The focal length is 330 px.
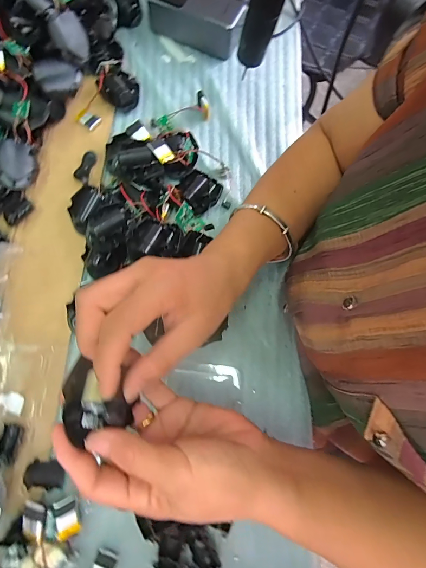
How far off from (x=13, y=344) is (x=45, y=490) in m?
0.149

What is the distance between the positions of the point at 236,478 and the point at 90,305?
0.463ft

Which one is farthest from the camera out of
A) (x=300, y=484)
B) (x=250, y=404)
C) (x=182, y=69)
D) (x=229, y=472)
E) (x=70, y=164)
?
(x=182, y=69)

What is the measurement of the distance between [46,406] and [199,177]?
31.1 cm

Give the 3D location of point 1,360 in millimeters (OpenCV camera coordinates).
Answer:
(-230, 82, 344)

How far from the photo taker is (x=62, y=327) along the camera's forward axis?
0.355 metres

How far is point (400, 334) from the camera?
22.3cm

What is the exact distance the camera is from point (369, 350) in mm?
241

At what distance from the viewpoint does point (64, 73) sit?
0.404 metres

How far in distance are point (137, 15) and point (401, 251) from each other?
1.644 ft

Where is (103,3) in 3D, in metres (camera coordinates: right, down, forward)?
(-0.148, -0.377, 0.414)

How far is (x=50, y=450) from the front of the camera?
336 millimetres

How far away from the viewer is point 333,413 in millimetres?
352

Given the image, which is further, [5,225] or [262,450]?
[5,225]

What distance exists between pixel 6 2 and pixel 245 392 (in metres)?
0.557

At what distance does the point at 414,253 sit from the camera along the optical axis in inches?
8.40

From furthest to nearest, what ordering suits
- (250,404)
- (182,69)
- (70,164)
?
(182,69) → (70,164) → (250,404)

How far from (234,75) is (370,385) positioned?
426 millimetres

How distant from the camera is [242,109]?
0.440 metres

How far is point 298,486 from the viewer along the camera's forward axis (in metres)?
0.233

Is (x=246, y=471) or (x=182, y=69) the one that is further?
(x=182, y=69)

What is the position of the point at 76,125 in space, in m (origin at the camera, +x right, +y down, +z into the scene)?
(-0.185, -0.214, 0.420)

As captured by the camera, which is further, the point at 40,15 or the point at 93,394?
the point at 40,15
